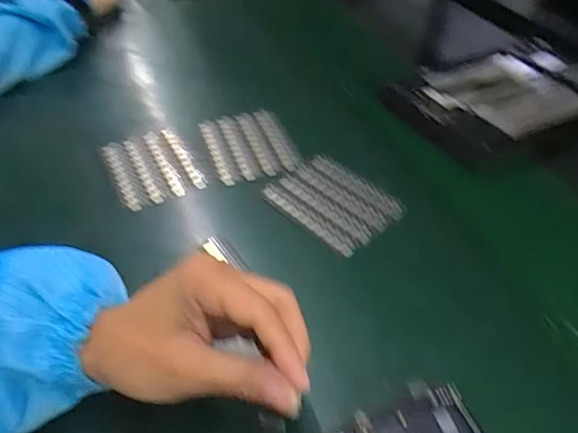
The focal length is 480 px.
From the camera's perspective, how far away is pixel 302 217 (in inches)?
15.93

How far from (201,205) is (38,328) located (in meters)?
0.20

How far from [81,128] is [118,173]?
11.0 cm

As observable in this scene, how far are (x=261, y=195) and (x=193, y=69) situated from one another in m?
0.55

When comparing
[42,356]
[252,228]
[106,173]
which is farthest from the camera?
[106,173]

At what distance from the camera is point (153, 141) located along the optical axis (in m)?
0.48

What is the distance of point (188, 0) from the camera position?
79.9 centimetres

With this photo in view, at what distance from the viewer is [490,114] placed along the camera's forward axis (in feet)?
1.65

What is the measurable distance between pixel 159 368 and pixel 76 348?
48mm

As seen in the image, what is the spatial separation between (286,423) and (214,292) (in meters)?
0.12

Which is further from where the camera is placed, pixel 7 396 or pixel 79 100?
pixel 79 100

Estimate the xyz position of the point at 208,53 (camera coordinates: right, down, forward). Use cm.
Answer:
(-14.5, -29.4, 86.7)

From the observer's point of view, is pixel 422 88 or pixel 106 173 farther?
pixel 422 88

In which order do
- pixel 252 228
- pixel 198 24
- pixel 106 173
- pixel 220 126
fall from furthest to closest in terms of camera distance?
pixel 198 24
pixel 220 126
pixel 106 173
pixel 252 228

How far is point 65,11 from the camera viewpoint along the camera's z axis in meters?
0.62

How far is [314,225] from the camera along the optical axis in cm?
39.8

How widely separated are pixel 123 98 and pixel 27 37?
0.14m

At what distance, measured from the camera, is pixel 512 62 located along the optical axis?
58.6cm

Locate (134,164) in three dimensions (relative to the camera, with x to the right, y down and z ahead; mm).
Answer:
(-147, -50, 459)

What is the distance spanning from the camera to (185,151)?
0.47 meters

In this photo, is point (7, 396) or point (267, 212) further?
point (267, 212)

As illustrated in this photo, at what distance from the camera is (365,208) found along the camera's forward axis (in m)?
0.41

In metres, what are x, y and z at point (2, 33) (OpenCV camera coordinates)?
(-0.327, -0.209, 0.550)
